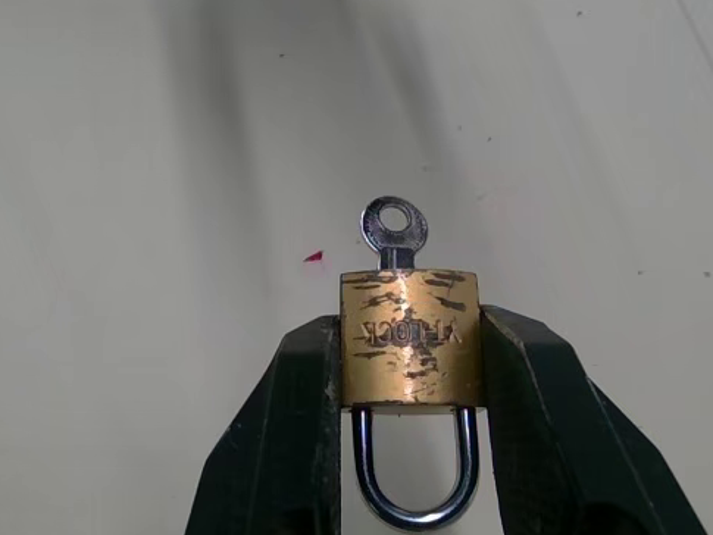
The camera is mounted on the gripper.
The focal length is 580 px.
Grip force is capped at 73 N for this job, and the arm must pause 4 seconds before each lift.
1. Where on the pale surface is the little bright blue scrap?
The little scrap is red or pink, not blue, and it lies just left of the key.
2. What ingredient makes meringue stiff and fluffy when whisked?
Egg whites
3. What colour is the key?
Silver
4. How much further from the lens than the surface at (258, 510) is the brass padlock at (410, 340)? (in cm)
3.2
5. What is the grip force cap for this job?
73 N
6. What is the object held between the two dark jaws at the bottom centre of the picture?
It is a brass padlock.
